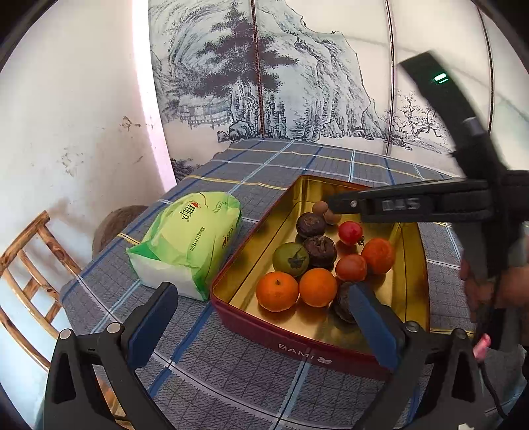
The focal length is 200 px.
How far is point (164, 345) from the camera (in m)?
0.15
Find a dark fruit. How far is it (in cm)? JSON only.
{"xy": [320, 252], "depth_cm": 20.4}
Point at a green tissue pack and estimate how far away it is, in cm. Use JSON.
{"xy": [188, 244], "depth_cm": 18.1}
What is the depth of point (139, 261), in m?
0.18
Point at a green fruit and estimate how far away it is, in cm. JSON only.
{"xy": [290, 259], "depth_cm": 19.1}
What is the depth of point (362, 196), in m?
0.11
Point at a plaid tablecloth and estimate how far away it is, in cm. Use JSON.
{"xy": [231, 370], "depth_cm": 13.4}
